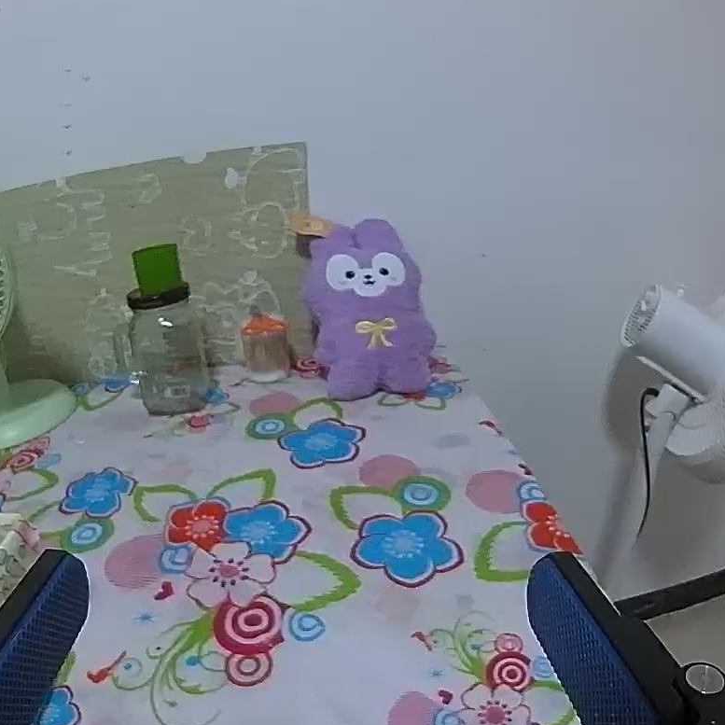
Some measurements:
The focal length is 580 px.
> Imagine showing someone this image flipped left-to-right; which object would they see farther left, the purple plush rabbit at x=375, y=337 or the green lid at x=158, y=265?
the purple plush rabbit
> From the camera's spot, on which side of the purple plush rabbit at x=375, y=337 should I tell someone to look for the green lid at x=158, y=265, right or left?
left
